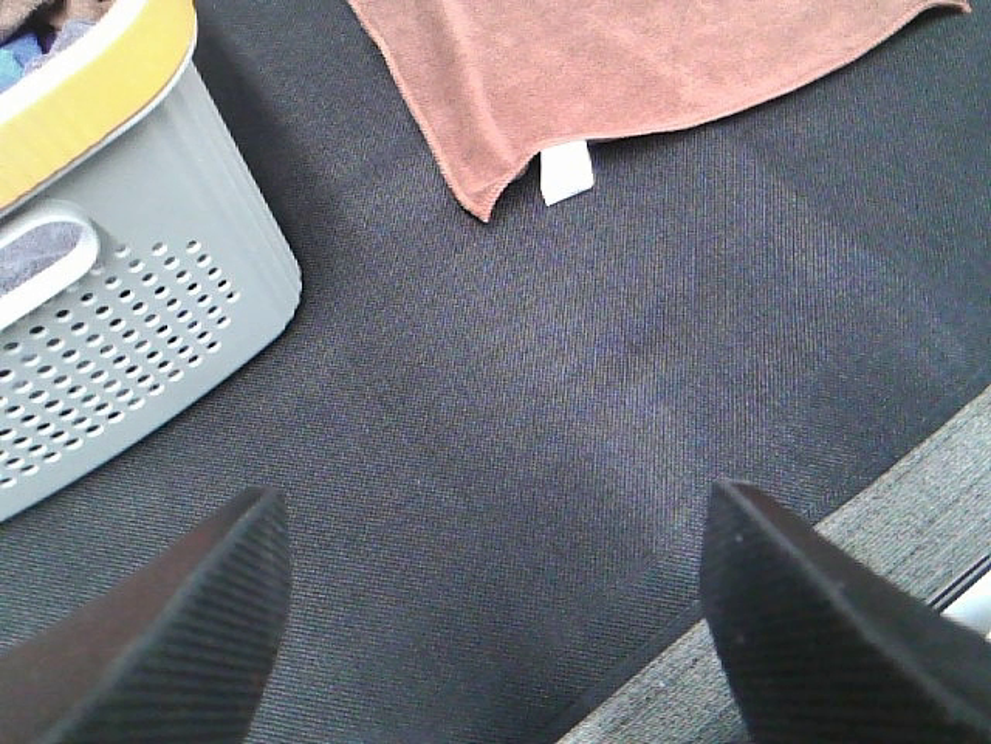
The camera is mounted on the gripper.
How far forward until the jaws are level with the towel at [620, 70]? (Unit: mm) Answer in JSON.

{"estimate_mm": 378}

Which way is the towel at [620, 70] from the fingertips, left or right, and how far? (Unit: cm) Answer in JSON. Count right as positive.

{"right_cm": 8.1}

